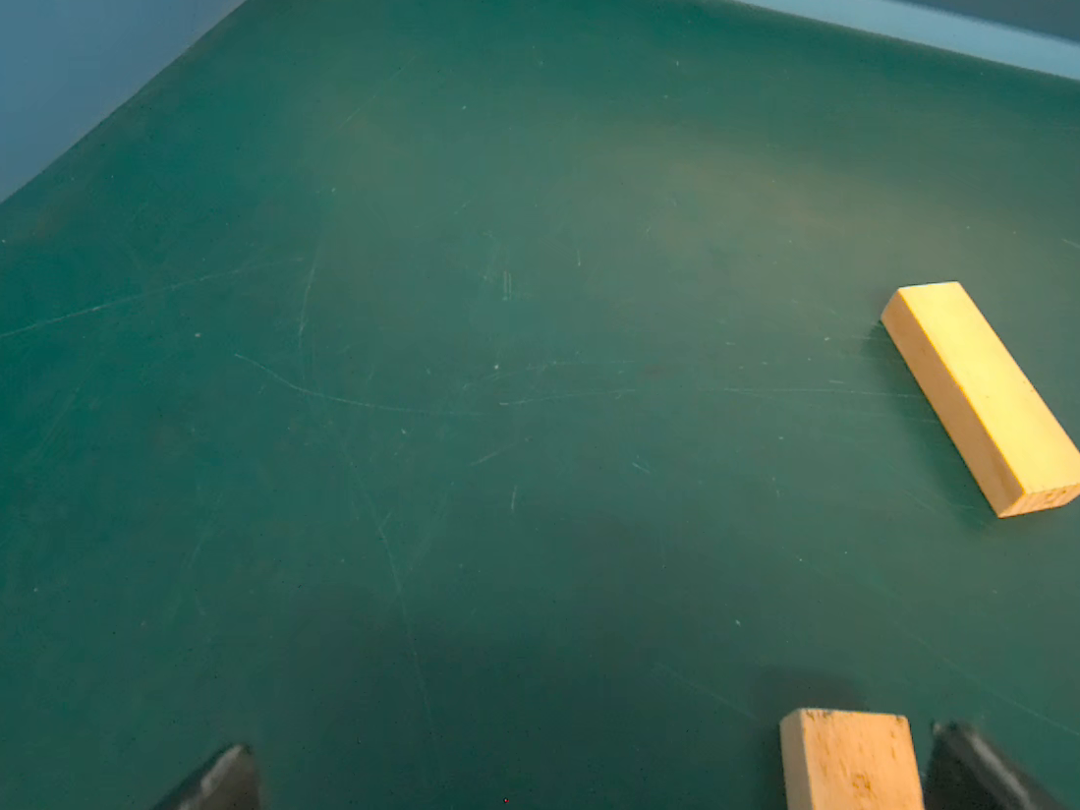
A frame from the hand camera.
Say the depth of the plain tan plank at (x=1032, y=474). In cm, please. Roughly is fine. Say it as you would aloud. Nineteen centimetres.
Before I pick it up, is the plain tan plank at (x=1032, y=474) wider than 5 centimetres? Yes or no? No.
